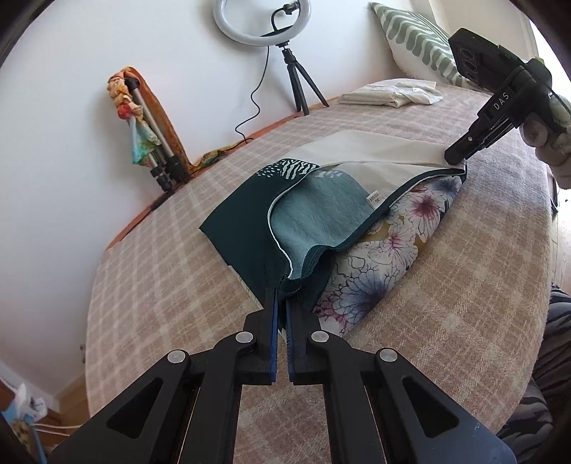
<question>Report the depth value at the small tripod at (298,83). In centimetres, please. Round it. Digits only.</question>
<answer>47</answer>
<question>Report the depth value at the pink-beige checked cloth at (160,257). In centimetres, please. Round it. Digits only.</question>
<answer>29</answer>
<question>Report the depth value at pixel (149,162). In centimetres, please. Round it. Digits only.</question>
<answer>41</answer>
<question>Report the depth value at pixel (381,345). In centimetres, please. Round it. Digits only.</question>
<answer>11</answer>
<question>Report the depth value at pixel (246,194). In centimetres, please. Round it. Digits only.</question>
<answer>24</answer>
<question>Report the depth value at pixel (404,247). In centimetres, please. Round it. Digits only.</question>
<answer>14</answer>
